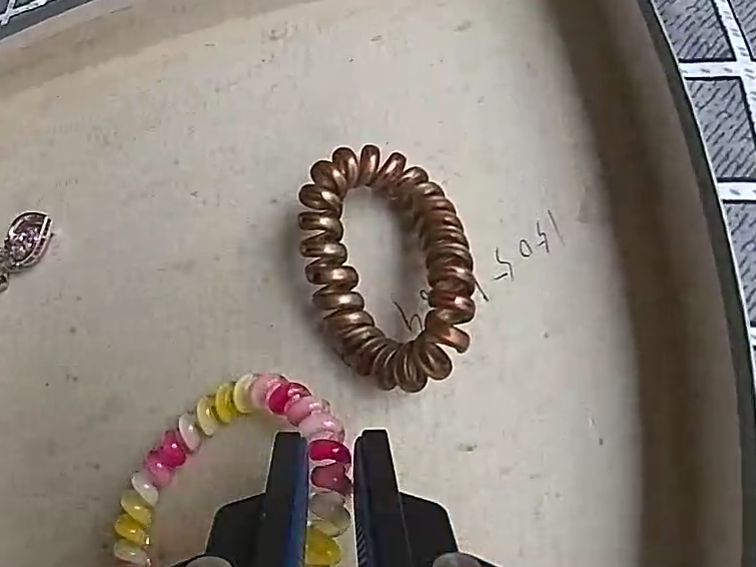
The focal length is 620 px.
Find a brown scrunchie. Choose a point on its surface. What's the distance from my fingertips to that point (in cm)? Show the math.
Where the fingertips would meet: pixel (329, 467), depth ≈ 12.9 cm
Brown scrunchie: pixel (405, 366), depth ≈ 13.8 cm
Ahead = object depth - fingertip depth = 13.8 - 12.9 = 0.9 cm
Right of the fingertips ≈ 1.7 cm
Down from the fingertips ≈ -2.1 cm
Straight-line distance = sqrt(ahead^2 + right^2 + down^2) = sqrt(0.9^2 + 1.7^2 + (-2.1)^2) = 2.8 cm
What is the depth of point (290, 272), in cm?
16.3
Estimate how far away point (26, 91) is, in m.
0.223
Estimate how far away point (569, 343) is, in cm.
13.7
